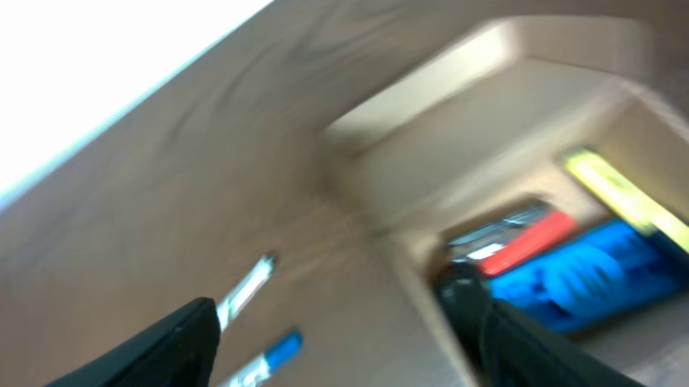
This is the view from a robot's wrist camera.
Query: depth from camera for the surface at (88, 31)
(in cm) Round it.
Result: around 41 cm
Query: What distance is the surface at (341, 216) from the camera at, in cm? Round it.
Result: around 36 cm
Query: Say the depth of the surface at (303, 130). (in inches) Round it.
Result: around 16 in
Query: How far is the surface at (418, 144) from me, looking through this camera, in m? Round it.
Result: around 0.35 m
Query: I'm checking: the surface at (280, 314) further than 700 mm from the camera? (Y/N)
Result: N
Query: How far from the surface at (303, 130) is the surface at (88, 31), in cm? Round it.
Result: around 29 cm
